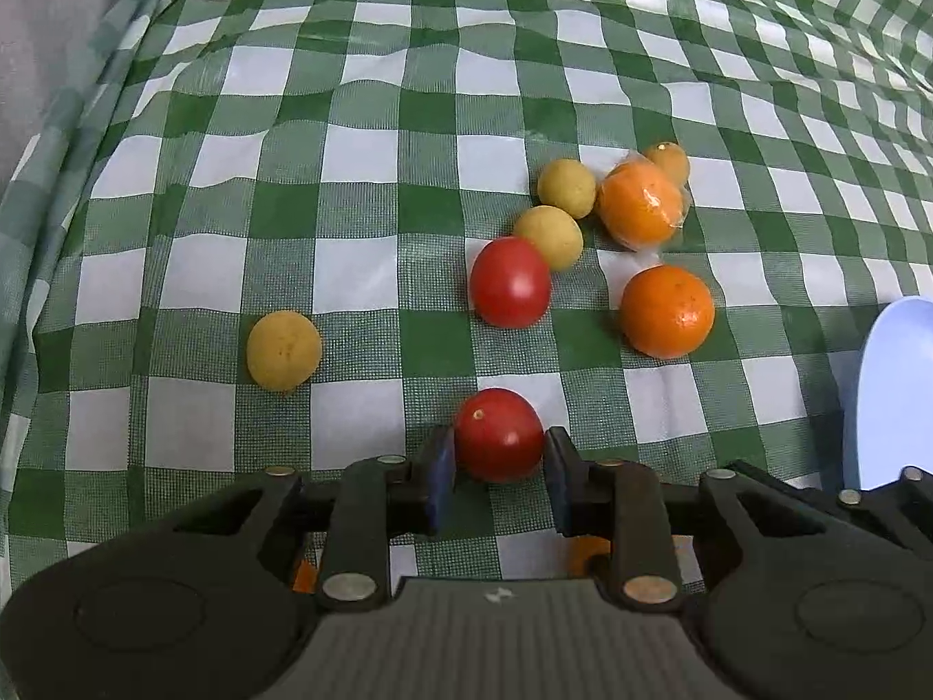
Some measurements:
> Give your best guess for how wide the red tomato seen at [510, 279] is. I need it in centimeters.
3.0 cm
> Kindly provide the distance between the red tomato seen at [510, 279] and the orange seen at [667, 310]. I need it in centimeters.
6.2 cm
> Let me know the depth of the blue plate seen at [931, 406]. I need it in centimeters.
22.6 cm
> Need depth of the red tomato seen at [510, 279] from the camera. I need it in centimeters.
18.3 cm
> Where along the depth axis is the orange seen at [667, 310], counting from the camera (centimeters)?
19.0 cm
